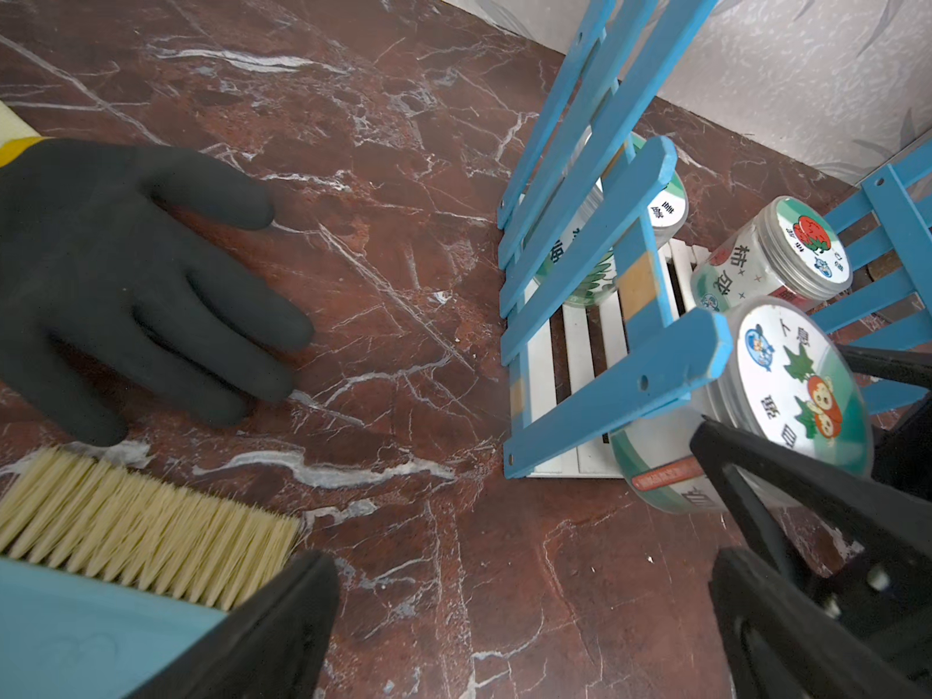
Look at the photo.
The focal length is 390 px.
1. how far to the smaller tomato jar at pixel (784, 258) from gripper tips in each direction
19 cm right, 1 cm up and 22 cm forward.
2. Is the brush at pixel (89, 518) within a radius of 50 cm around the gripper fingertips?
Yes.
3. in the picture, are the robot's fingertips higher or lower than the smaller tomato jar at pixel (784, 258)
Lower.
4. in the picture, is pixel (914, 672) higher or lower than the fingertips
Lower.
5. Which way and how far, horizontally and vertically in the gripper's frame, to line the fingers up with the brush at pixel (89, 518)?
18 cm left and 4 cm down.
